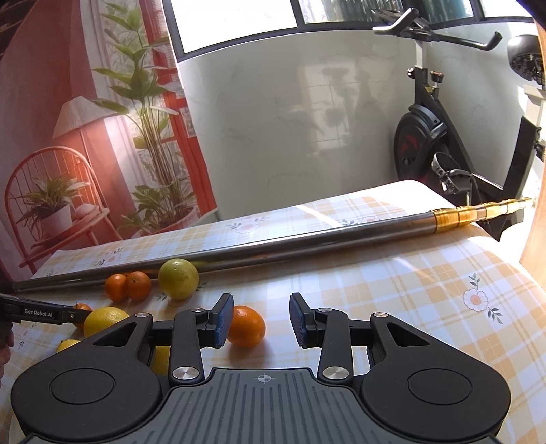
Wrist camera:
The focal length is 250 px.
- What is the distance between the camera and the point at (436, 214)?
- approximately 26.6cm
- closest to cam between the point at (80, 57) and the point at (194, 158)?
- the point at (80, 57)
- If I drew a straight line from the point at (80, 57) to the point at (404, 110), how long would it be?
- approximately 158.7cm
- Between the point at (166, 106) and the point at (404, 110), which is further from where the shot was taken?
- the point at (404, 110)
